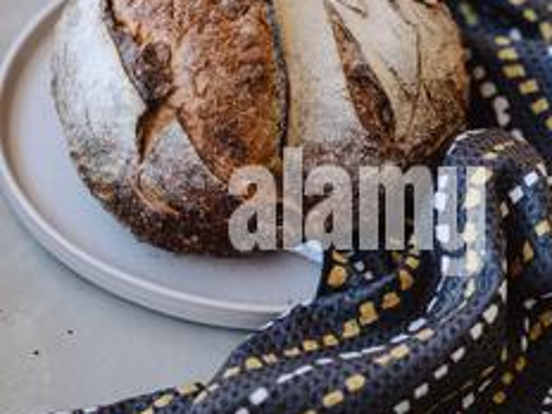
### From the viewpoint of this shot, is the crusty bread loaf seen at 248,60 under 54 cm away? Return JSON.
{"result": false}

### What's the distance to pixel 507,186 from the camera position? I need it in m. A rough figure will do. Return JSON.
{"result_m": 1.04}

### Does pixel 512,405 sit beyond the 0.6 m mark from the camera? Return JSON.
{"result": true}

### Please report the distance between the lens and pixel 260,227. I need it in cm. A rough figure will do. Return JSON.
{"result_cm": 103}

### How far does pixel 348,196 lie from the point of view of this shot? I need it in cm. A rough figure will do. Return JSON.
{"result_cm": 103}

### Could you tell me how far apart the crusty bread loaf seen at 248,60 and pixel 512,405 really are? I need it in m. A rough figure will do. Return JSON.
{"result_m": 0.22}

